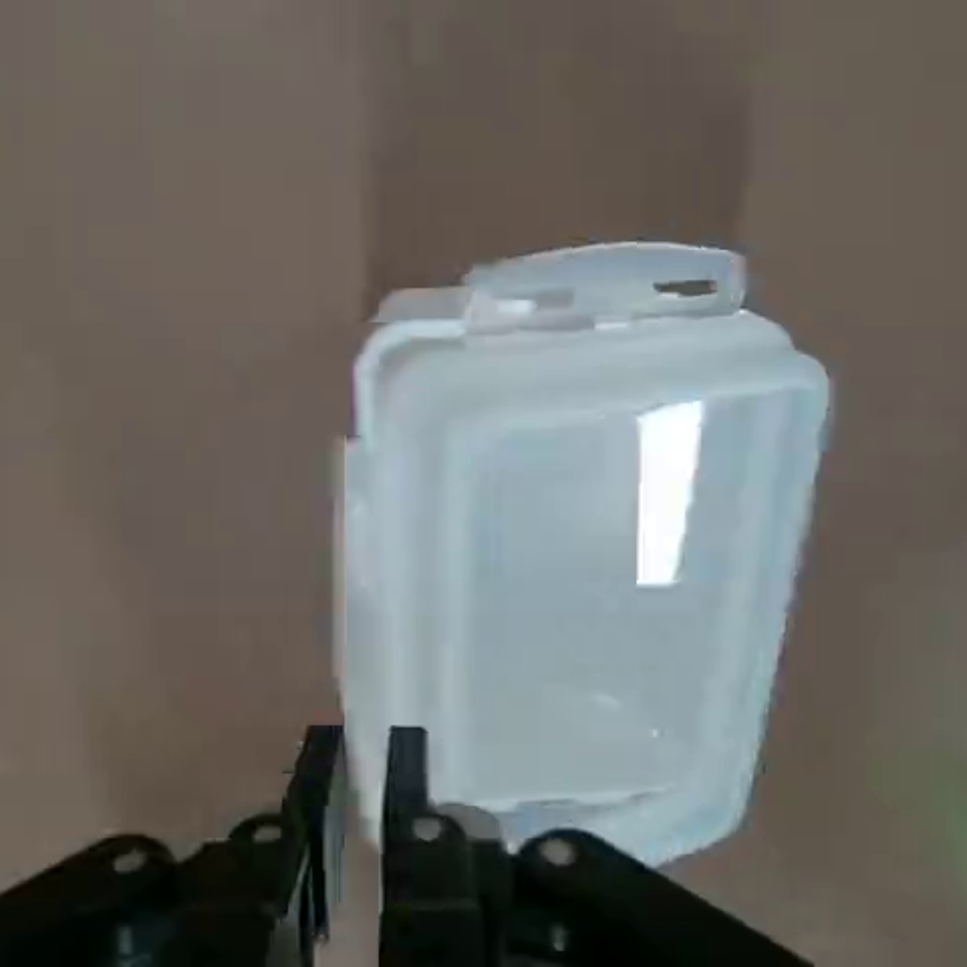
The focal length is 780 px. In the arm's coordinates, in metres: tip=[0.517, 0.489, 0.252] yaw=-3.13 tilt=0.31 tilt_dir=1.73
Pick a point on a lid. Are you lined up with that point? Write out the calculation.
Lid: pixel (583, 454)
Where the gripper would land: (372, 496)
Gap right in the picture ~ 0.087 m
Gap up in the picture ~ -0.008 m (measured in the arm's xy plane; from this camera angle, the point appears above the landing spot)
Picture right, in the arm's axes = (cos(yaw), sin(yaw)) = (cos(-3.13), sin(-3.13)) = (-1.000, -0.012)
Picture up, in the arm's axes = (-sin(yaw), cos(yaw)) = (0.012, -1.000)
Move = gap right * picture right + gap up * picture up = 0.087 * (-1.000, -0.012) + (-0.008) * (0.012, -1.000) = (-0.087, 0.007) m
Goal = tip + move = (0.517, 0.489) + (-0.087, 0.007) = (0.430, 0.496) m
Length of the move = sqrt((-0.087)**2 + 0.007**2) = 0.087 m
Lined up (within 0.02 m)? 0.087 >= 0.02, so no
